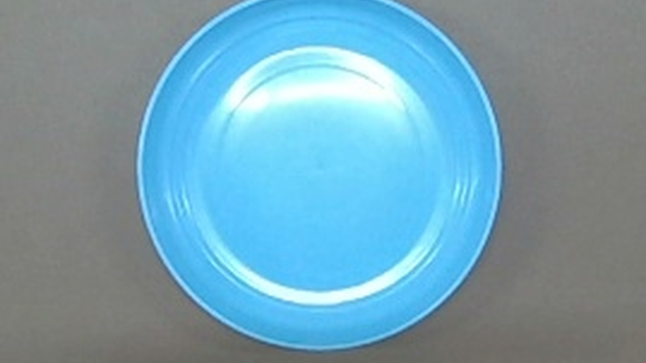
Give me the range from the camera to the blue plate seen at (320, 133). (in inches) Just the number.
20.5
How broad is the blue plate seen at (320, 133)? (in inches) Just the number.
7.7
